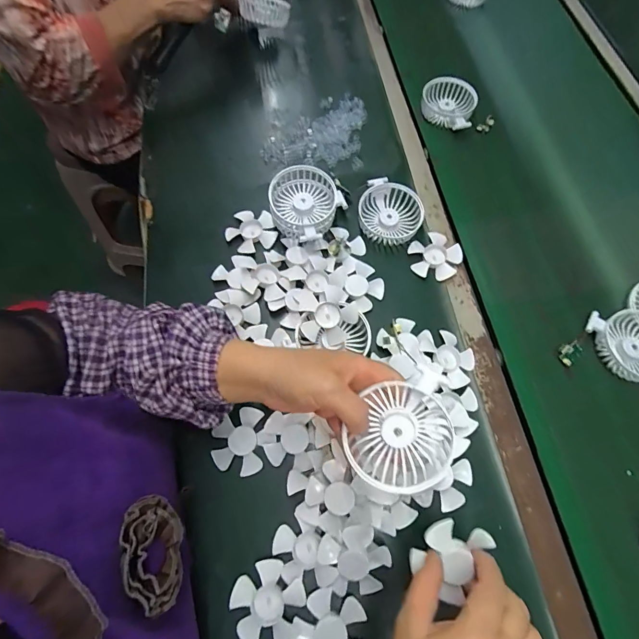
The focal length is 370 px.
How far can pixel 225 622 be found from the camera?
0.362 metres

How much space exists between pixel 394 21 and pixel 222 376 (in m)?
0.852

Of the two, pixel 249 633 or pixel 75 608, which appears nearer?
pixel 75 608

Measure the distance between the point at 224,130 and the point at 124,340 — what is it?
46.6cm

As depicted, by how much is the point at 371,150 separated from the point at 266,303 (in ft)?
1.026

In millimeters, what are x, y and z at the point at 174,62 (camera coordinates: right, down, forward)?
(-256, -457, 664)

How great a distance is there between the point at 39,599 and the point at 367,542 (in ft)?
0.894

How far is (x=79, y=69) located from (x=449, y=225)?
597mm

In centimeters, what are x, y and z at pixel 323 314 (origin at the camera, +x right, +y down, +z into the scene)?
(0.5, -0.6, 45.3)

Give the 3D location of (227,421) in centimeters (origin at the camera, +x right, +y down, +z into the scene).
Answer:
(-10.3, 11.5, 42.7)

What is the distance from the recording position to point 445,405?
0.428m

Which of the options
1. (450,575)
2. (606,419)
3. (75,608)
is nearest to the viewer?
(75,608)

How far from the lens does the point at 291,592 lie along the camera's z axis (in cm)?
37.1

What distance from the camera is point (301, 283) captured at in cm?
49.2

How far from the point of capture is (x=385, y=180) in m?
0.529

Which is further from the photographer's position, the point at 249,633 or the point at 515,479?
the point at 515,479

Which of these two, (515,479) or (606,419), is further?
(606,419)

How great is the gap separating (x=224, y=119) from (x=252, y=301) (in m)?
0.378

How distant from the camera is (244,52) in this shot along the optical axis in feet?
2.378

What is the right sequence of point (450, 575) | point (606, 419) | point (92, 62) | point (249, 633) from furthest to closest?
point (92, 62)
point (606, 419)
point (249, 633)
point (450, 575)

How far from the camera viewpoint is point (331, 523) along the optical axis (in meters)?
0.379

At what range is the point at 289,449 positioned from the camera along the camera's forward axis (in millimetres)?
417

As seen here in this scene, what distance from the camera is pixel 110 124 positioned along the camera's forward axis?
74.8 centimetres
